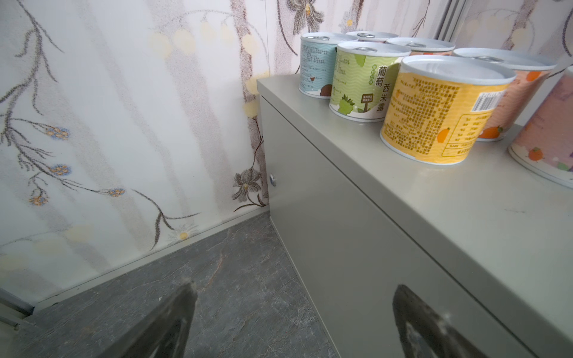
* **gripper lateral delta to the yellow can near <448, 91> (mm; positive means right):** 108
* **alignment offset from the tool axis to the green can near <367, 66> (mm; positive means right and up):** (74, 90)
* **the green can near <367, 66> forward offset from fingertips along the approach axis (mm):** 153
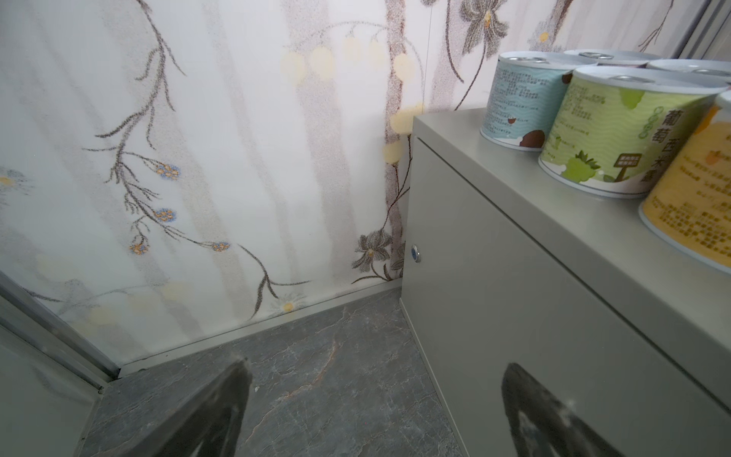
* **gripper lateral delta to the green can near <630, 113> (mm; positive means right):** 152
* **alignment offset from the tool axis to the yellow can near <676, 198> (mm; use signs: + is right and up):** (162, 39)
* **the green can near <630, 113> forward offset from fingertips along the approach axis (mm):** 97
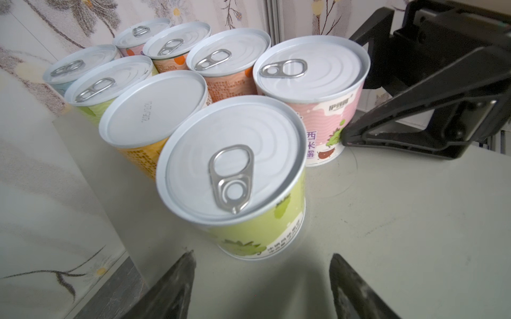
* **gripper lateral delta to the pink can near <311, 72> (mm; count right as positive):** 35
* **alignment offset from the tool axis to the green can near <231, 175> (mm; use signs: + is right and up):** (-12, 46)
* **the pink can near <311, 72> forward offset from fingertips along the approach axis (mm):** 67
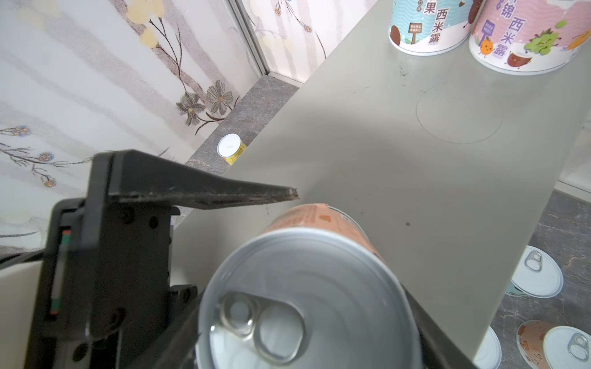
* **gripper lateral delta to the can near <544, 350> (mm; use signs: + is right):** 353
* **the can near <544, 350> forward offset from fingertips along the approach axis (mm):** 98
